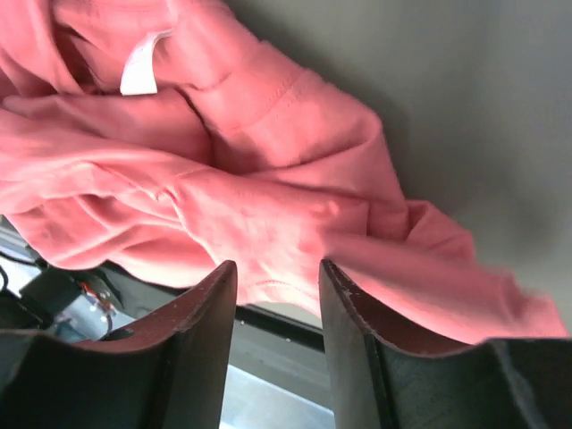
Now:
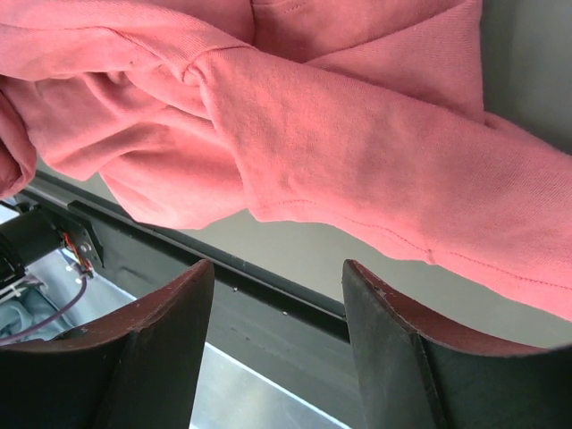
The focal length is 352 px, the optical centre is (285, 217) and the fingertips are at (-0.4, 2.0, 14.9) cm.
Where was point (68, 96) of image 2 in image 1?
[67, 207]
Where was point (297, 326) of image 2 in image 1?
[300, 350]
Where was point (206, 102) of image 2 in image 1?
[180, 217]
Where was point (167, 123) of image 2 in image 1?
[152, 223]
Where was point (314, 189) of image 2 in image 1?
[281, 266]
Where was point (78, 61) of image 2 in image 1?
[68, 188]
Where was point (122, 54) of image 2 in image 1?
[104, 182]
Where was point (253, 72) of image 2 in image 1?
[214, 192]
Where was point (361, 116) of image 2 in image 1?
[307, 215]
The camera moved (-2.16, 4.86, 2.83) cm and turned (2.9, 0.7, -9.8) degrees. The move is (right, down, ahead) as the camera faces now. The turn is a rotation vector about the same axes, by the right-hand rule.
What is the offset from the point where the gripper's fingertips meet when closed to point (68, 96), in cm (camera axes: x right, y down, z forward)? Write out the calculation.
Match in image 1: (67, 207)
Lens distortion: small
Corrected for the turn = (67, 207) rotated by (-2.9, -0.7, 9.8) degrees = (65, 187)
Disparity in y = 187 - 96 = 91 px
Pixels from centre = 187 - 217 = -30 px
Depth = (focal length * move down - pixels from centre * move ahead) / disparity = (352 * 4.86 - (-30) * 2.83) / 91 = (1710.72 - (-84.9)) / 91 = 1795.62 / 91 = 19.7 cm
Right of the camera: about -12.4 cm
Down from the camera: about -6.9 cm
From the fingertips = (right, down, depth) - fingertips = (-12.4, -6.9, 19.7) - (-0.4, 2.0, 14.9) = (-12.0, -8.9, 4.8) cm
Between the fingers? no
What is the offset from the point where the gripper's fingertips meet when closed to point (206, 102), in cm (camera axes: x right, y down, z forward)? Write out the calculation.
Match in image 1: (180, 217)
Lens distortion: small
Corrected for the turn = (180, 217) rotated by (-2.9, -0.7, 9.8) degrees = (175, 216)
Disparity in y = 216 - 102 = 114 px
Pixels from centre = 216 - 217 = -1 px
Depth = (focal length * move down - pixels from centre * move ahead) / disparity = (352 * 4.86 - (-1) * 2.83) / 114 = (1710.72 - (-2.83)) / 114 = 1713.55 / 114 = 15.0 cm
Right of the camera = (x - centre x) * depth / focal length = (206 - 285) * 15.0 / 352 = -3.4 cm
Down from the camera = (y - centre y) * depth / focal length = (102 - 217) * 15.0 / 352 = -4.9 cm
From the fingertips = (right, down, depth) - fingertips = (-3.4, -4.9, 15.0) - (-0.4, 2.0, 14.9) = (-3.0, -6.9, 0.1) cm
Between the fingers? no
